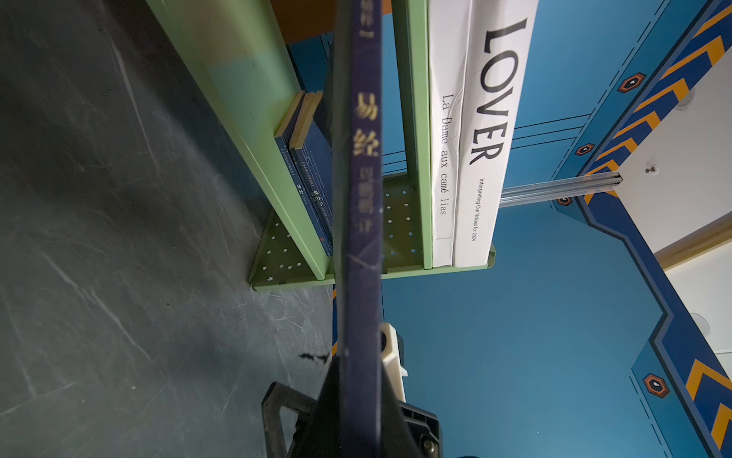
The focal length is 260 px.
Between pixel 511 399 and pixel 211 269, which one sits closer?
pixel 211 269

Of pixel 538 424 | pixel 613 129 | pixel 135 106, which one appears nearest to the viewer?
pixel 135 106

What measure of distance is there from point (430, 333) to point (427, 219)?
1.947 feet

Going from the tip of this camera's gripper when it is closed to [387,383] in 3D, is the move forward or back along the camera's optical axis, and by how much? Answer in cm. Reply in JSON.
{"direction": "back", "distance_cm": 2.2}

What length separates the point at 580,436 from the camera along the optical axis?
1.953 ft

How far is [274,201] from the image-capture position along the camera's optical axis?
260 mm

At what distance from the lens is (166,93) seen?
29.0 centimetres

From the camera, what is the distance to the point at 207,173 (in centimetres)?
33.9

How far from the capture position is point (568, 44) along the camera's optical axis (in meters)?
0.505

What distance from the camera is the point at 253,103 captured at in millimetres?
235

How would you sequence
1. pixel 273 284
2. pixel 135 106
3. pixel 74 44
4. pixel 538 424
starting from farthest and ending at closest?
pixel 538 424 → pixel 273 284 → pixel 135 106 → pixel 74 44

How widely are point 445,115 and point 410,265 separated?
20.0cm

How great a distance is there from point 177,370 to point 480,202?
34.9cm

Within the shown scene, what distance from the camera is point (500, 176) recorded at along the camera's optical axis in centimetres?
23.4

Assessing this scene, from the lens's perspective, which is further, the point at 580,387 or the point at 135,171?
the point at 580,387

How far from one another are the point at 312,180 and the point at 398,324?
2.070ft

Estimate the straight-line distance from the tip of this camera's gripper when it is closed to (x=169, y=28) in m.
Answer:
0.210

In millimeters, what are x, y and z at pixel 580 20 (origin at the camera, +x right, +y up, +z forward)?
(413, 349, 471)

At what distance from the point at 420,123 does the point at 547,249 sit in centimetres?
81.9

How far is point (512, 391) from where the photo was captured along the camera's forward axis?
0.659 meters

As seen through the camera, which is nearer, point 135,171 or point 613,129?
point 135,171

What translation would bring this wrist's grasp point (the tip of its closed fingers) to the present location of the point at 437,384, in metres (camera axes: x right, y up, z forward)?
(0.223, -0.358, 0.609)

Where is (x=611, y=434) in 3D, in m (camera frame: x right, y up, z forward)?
(0.583, -0.447, 0.586)

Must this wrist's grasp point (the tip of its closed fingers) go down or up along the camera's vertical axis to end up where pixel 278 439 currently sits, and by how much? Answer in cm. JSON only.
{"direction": "down", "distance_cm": 7.3}

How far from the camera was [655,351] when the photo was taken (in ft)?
2.079

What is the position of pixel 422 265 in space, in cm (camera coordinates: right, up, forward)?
(8.9, -5.2, 34.7)

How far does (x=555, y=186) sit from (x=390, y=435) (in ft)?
3.389
